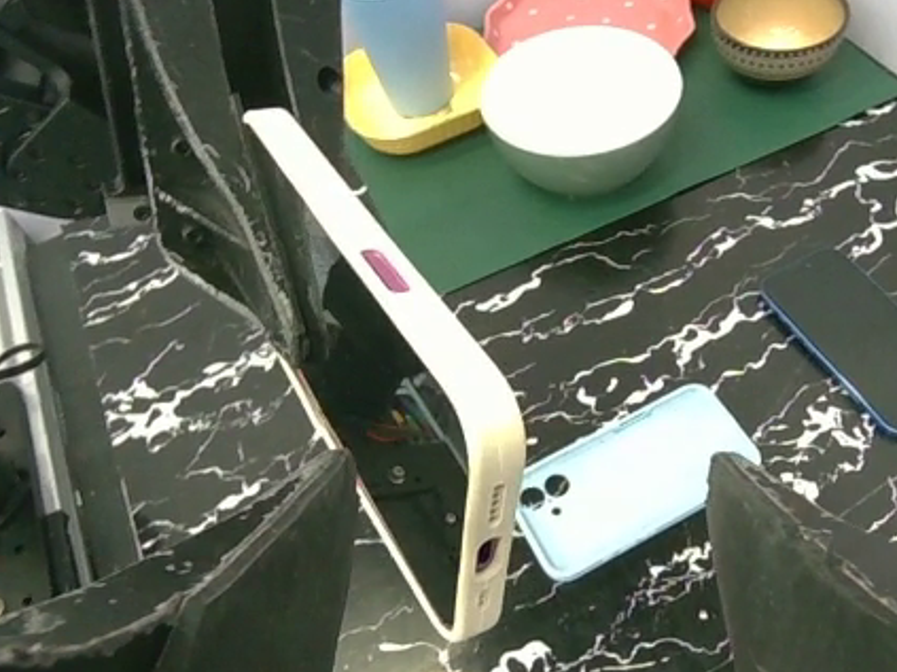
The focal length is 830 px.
closer to viewer the phone case at x=628, y=480 vs the small bowl at x=582, y=98:
the phone case
the phone case at x=628, y=480 width:
8 centimetres
measured distance the small bowl at x=582, y=98 to the phone case at x=628, y=480:
33 centimetres
the phone case at x=628, y=480 longest visible dimension:
15 centimetres
the small bowl at x=582, y=98 span across:
15 centimetres
